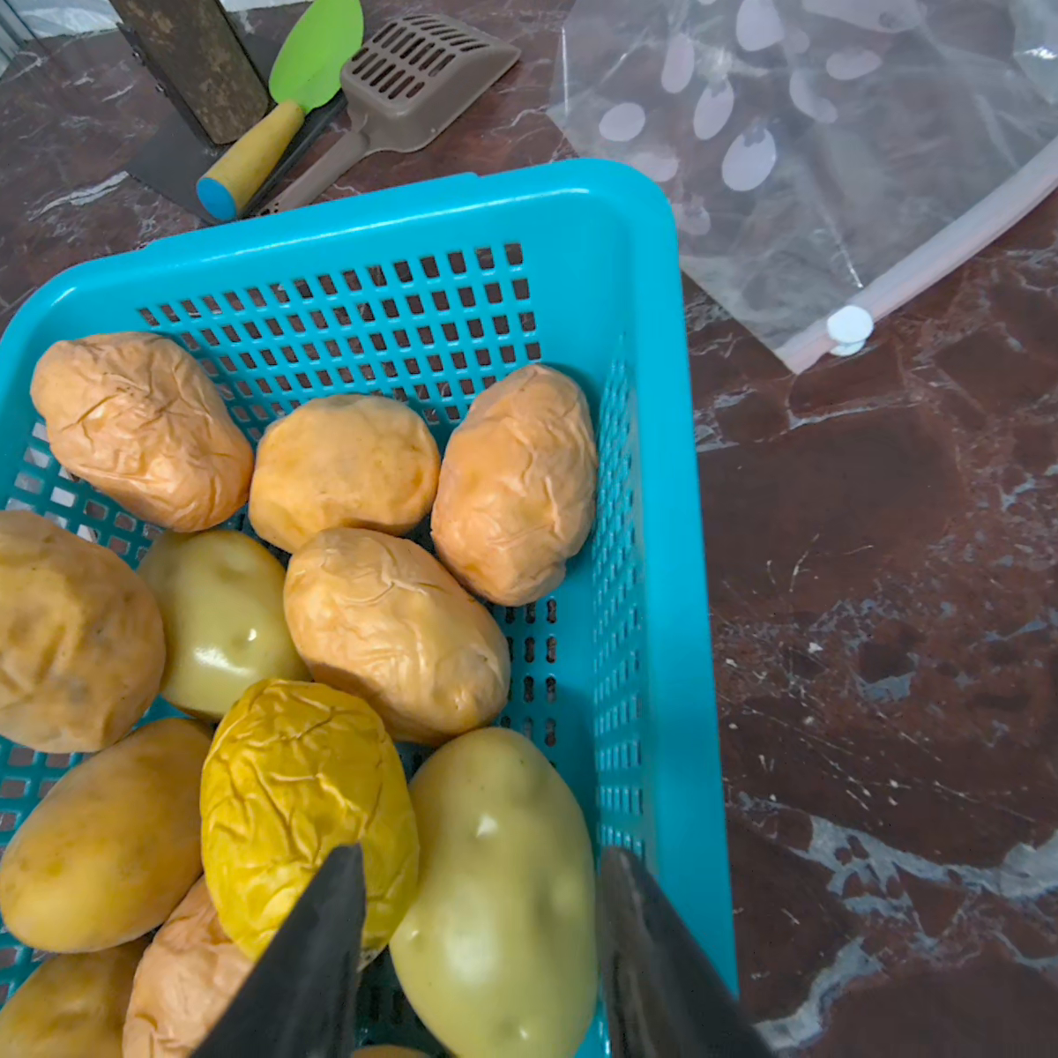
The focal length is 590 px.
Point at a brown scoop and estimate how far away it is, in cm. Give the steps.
Location: (428, 63)
Opposite edges: (340, 77), (411, 151)
Apparent size = √((411 − 340)² + (151 − 77)²) = 103 px
Physical size ≈ 6.9 cm
Distance = focal length × physical size / apparent size = 590 × 6.9 / 103 = 39.5 cm
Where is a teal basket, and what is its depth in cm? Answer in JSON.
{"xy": [404, 292], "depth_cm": 23.1}
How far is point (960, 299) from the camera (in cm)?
25.3
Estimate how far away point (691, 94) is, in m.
0.303
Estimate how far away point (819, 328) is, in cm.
23.2
